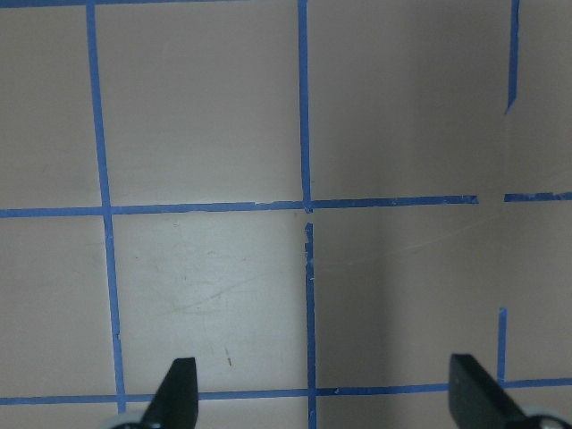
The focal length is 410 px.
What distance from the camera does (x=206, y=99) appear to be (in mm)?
478

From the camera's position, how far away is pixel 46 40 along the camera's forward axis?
468 mm

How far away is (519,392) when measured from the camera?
52.6 cm

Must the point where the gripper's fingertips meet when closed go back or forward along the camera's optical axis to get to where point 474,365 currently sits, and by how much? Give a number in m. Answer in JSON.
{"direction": "back", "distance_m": 0.027}

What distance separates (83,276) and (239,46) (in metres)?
0.331

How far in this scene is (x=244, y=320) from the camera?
51.1 cm

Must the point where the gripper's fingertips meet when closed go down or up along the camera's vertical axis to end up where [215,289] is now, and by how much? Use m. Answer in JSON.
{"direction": "down", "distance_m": 0.032}

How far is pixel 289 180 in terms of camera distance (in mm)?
491

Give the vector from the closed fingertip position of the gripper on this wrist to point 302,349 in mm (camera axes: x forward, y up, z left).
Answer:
(356, -108, -5)

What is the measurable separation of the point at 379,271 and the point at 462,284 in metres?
0.104

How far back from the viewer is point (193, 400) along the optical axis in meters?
0.142

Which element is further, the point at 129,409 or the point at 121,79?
the point at 129,409

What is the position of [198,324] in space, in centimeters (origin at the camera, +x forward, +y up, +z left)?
(51.1, -13.4, 11.0)

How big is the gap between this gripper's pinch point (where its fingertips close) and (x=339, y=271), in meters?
0.349

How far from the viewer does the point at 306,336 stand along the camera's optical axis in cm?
51.5

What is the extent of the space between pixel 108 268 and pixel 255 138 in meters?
0.237

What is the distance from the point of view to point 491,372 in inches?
20.57

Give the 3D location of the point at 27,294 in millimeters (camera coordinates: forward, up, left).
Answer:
(504, -95, 318)

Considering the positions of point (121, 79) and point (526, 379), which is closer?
point (121, 79)

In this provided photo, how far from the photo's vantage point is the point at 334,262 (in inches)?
19.83

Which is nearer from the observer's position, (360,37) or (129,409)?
(360,37)

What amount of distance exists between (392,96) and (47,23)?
0.401 m

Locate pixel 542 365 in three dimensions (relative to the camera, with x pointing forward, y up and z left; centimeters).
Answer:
(52.2, -19.0, -32.2)

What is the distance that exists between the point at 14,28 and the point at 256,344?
18.24 inches

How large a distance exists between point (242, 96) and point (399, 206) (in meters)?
0.225
